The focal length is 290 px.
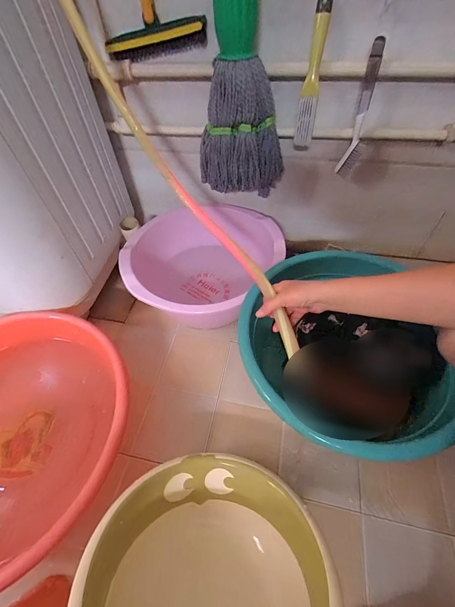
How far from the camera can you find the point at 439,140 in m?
0.629

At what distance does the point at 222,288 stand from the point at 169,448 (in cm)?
43.1

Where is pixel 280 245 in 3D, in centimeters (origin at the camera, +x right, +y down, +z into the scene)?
(13.0, -14.3, 70.1)

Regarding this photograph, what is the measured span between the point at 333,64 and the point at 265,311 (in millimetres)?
495

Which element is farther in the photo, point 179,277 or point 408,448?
point 179,277

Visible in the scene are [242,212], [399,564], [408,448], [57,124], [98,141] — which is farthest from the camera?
[242,212]

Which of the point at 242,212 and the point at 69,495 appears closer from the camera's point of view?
the point at 69,495

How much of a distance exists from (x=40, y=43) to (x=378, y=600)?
42.14 inches

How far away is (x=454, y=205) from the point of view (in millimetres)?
760

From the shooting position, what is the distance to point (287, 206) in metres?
0.861

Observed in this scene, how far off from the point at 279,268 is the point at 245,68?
0.381 metres

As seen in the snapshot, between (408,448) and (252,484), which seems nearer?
(408,448)

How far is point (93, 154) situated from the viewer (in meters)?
0.660

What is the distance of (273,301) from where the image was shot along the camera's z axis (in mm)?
462

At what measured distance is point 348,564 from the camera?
0.534 metres

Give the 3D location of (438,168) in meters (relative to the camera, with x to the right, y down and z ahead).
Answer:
(0.509, -0.326, 0.688)

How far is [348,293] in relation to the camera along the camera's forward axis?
409mm

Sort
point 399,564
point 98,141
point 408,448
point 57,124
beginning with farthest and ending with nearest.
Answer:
point 98,141 > point 57,124 > point 399,564 > point 408,448

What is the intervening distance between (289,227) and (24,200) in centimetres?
70.0

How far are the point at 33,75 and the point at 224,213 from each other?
0.477 m

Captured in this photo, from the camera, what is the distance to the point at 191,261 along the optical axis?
33.89 inches

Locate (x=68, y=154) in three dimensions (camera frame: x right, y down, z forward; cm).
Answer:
(-32.7, -30.6, 58.8)

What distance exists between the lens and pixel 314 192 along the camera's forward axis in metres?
0.810
